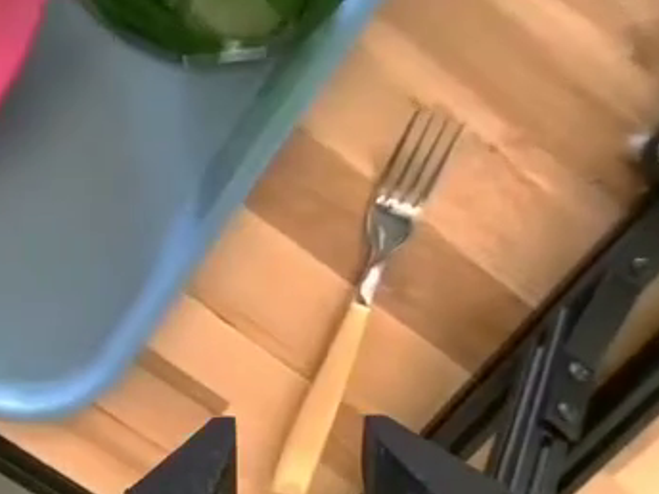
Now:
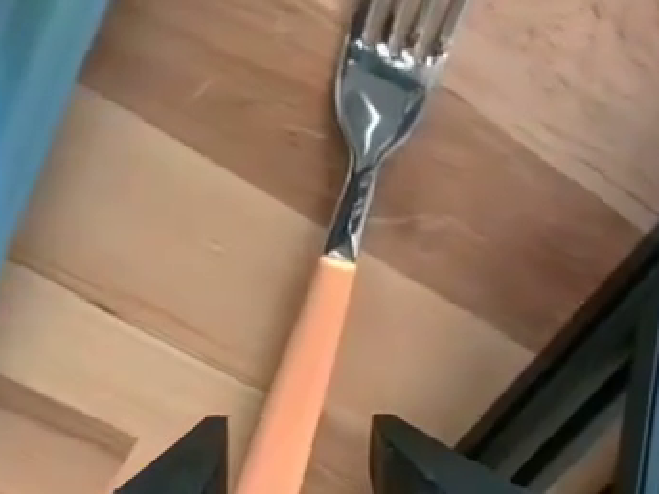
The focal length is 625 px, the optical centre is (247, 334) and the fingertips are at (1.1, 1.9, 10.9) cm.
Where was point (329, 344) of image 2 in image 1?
[351, 356]
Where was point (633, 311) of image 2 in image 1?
[521, 353]
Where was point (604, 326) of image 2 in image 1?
[506, 361]
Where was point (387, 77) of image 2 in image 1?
[395, 213]
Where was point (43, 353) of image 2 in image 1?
[185, 344]
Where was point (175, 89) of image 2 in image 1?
[287, 208]
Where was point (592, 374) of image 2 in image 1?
[496, 388]
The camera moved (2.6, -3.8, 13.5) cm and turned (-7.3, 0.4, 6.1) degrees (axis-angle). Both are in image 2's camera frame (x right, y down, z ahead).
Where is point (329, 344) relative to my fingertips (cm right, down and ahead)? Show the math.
Same point in image 1: (351, 356)
Lens distortion: small
Corrected for the turn = (351, 356) rotated by (7.3, -0.4, -6.1) degrees = (345, 265)
Shift in y = 265 - 344 = -79 px
Pixels from centre = 265 - 334 = -69 px
Depth = (focal length * move down - pixels from centre * move ahead) / shift = (625 * (-3.8) - (-69) * 13.5) / (-79) = (-2375 - (-931.5)) / (-79) = -1443.5 / (-79) = 18.3 cm
Right of the camera = (x - centre x) * depth / focal length = (329 - 247) * 18.3 / 625 = 2.4 cm
Down from the camera = (y - centre y) * depth / focal length = (344 - 334) * 18.3 / 625 = 0.3 cm
From the fingertips = (right, down, depth) - fingertips = (2.4, 0.3, 18.3) - (1.1, 1.9, 10.9) = (1.3, -1.6, 7.4) cm
Would closing now pinch that exact spot? no
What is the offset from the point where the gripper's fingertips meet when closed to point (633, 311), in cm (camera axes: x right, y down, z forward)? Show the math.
Same point in image 1: (521, 353)
Lens distortion: small
Corrected for the turn = (521, 353) rotated by (7.3, -0.4, -6.1) degrees = (514, 244)
Shift in x = 514 - 633 = -119 px
Pixels from centre = 514 - 247 = 267 px
Depth = (focal length * move right - pixels from centre * move ahead) / shift = (625 * 2.6 - 267 * 13.5) / (-119) = (1625 - 3604.5) / (-119) = -1979.5 / (-119) = 16.6 cm
Right of the camera = (x - centre x) * depth / focal length = (633 - 247) * 16.6 / 625 = 10.3 cm
Down from the camera = (y - centre y) * depth / focal length = (311 - 334) * 16.6 / 625 = -0.6 cm
From the fingertips = (right, down, depth) - fingertips = (10.3, -0.6, 16.6) - (1.1, 1.9, 10.9) = (9.2, -2.5, 5.7) cm
Would closing now pinch that exact spot? no
